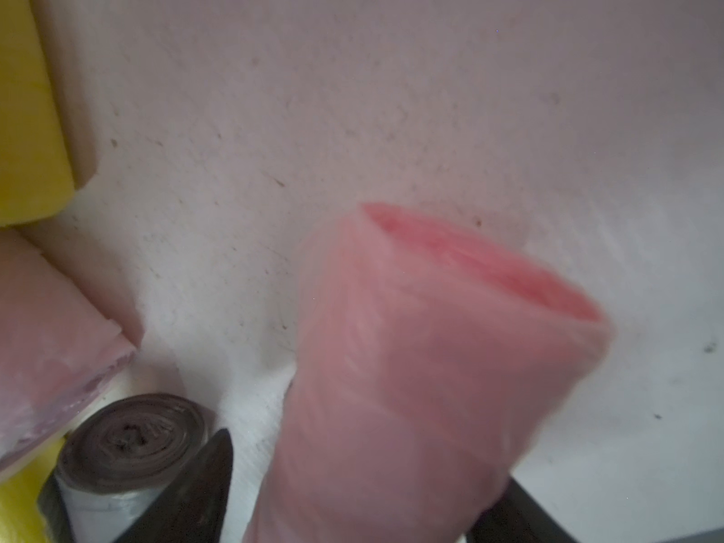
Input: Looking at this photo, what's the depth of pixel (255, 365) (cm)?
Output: 11.3 cm
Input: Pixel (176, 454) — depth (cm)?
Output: 10.7 cm
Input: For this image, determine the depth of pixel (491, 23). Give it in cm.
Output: 7.1 cm
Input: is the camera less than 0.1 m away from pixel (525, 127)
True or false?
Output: True
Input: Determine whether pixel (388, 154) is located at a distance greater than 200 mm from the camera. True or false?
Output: False
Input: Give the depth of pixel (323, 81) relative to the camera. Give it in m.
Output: 0.078 m
